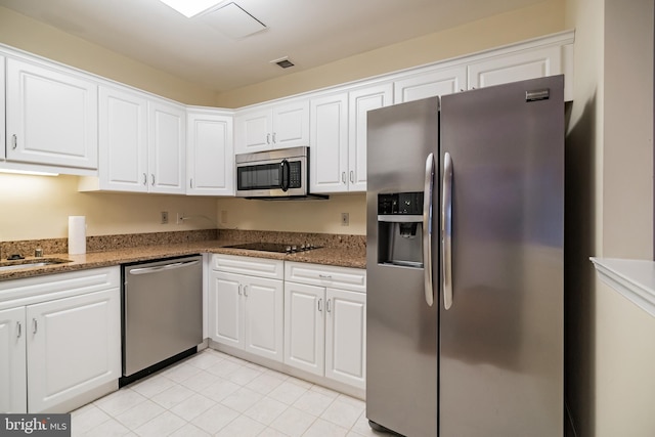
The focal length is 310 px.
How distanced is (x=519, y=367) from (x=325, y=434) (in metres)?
1.09

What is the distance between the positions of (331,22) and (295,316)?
2.20 m

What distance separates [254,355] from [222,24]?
8.34 ft

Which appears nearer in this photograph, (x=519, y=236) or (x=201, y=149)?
(x=519, y=236)

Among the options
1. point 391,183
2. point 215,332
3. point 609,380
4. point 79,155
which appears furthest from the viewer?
point 215,332

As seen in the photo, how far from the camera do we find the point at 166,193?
9.23 ft

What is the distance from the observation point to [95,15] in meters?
2.20

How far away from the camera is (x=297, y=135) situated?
8.66 ft

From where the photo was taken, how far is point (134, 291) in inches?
86.4

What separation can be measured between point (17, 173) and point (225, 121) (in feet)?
5.20

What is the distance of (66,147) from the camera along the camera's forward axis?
7.00 feet

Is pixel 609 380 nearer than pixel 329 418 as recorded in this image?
Yes

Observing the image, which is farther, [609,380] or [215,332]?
[215,332]

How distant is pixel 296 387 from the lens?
2219 mm

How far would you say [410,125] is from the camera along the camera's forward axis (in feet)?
5.33

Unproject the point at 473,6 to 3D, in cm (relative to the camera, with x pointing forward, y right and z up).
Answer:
(215, 101, 147)

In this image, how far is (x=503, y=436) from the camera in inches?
54.9

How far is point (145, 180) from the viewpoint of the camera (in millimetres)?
2627

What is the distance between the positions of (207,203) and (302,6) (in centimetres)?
231

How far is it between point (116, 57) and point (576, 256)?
3738mm

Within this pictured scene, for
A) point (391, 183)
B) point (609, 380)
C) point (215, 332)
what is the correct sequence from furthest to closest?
1. point (215, 332)
2. point (391, 183)
3. point (609, 380)

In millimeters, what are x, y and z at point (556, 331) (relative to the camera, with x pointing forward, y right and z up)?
(1318, 974, -479)

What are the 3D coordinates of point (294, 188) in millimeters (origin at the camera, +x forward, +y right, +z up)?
(2611, -280, 250)
